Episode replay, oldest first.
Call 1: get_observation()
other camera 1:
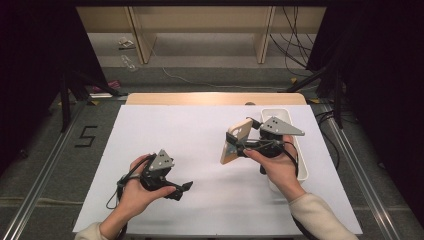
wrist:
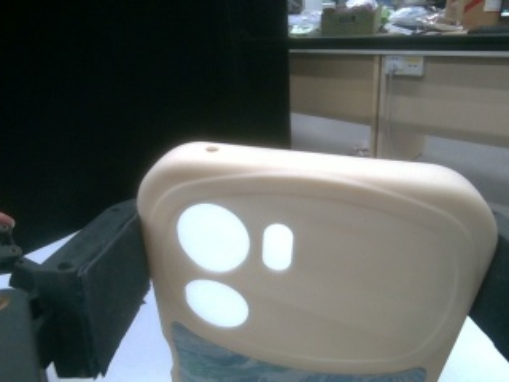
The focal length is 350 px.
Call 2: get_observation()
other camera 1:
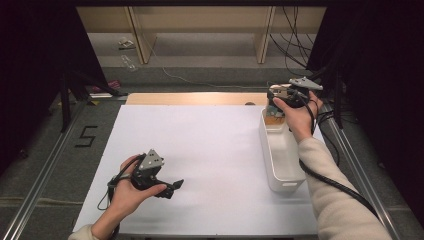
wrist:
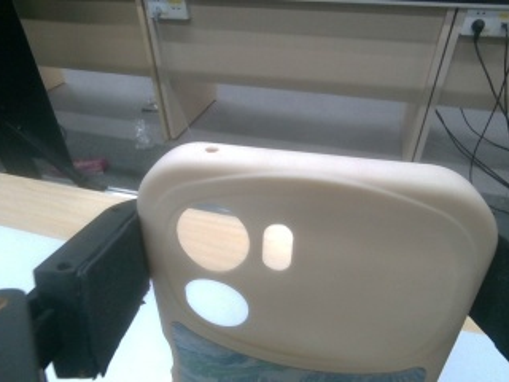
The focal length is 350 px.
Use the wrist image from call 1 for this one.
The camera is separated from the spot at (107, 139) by 1.1 m.
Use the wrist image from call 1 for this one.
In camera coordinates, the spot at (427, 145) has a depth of 2.2 m.
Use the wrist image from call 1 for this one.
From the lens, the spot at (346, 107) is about 1.8 m away.
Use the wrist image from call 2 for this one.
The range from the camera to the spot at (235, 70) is 1.5 m.
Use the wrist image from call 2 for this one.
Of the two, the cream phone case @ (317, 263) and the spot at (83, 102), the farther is the spot at (83, 102).
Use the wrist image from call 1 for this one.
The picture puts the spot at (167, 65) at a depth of 1.3 m.
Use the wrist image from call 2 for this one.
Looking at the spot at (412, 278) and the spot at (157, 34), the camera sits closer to the spot at (412, 278).
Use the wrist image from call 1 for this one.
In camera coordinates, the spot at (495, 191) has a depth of 1.7 m.
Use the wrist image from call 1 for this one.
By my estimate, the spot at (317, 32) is 1.8 m from the camera.
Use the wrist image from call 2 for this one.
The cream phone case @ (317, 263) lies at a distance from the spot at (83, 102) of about 2.5 m.
